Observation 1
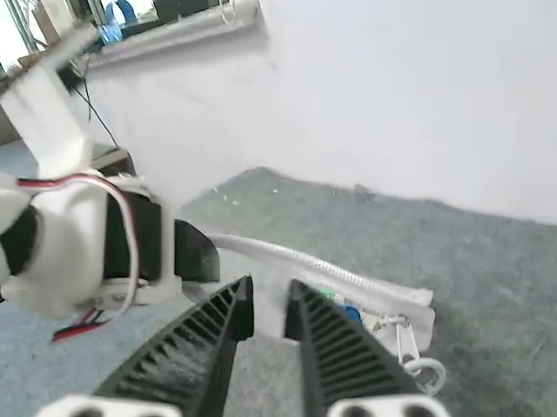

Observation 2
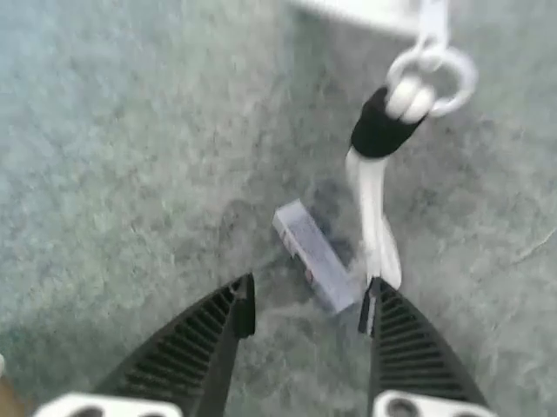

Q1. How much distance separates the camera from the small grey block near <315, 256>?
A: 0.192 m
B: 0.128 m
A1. A

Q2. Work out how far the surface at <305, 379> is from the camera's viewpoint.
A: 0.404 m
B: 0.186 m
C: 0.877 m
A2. B

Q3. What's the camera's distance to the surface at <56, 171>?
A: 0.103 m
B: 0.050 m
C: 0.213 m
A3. C

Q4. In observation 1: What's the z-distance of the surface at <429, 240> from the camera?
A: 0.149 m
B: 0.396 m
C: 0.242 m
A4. B

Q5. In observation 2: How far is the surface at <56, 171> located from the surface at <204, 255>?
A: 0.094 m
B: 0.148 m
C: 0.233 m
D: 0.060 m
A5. A

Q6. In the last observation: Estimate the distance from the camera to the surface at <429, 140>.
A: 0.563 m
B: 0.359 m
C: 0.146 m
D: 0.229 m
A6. D

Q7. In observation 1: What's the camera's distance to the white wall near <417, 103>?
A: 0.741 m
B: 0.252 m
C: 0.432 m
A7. C

